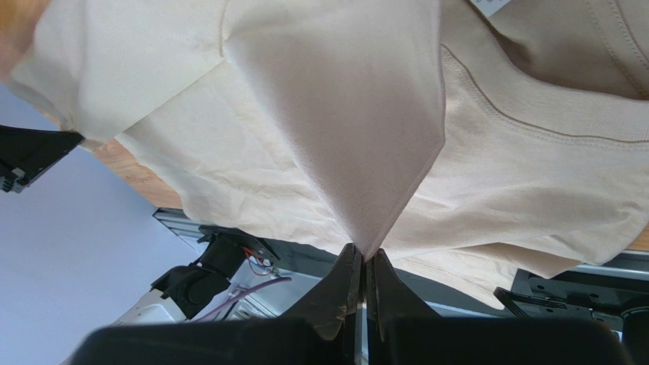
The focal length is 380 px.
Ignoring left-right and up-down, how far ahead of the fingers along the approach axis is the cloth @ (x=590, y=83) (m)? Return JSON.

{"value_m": 0.079}

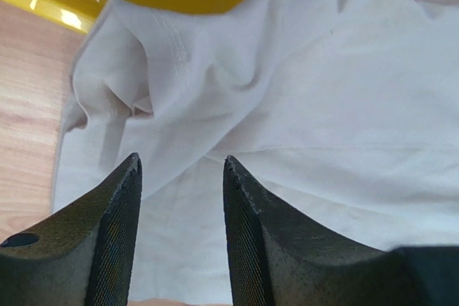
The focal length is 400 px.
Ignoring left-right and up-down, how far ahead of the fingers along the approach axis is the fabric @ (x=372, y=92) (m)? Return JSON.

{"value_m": 0.154}

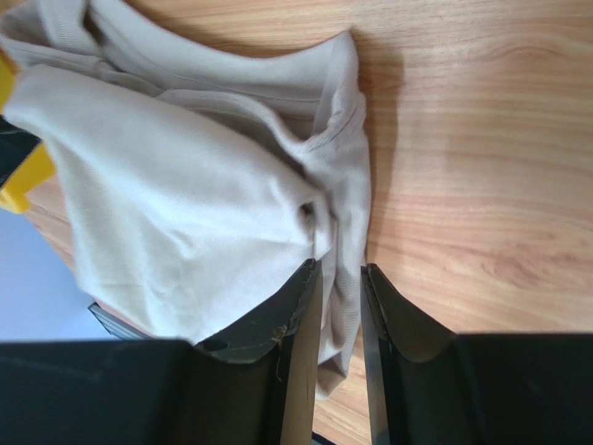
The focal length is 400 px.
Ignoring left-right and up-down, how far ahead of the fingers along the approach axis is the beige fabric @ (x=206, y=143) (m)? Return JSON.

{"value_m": 0.053}

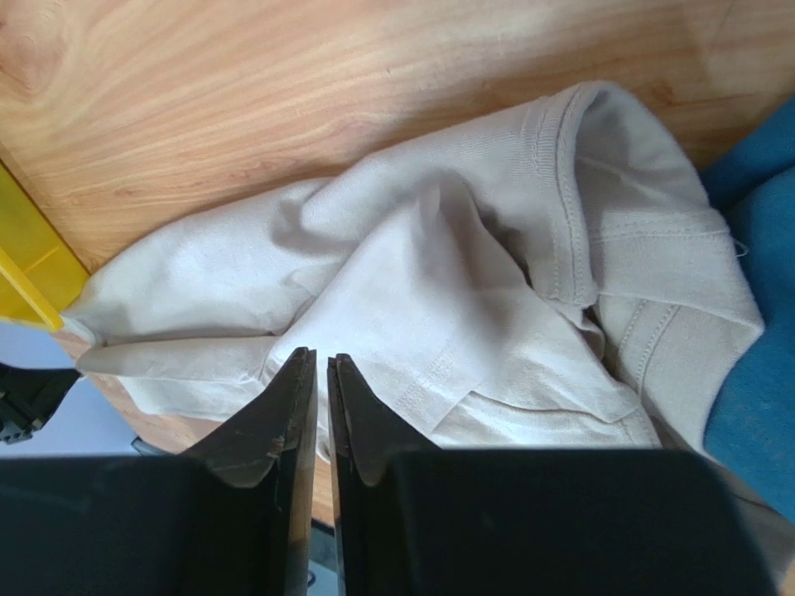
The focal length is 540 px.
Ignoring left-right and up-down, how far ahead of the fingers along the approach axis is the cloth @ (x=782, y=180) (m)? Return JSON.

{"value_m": 0.028}

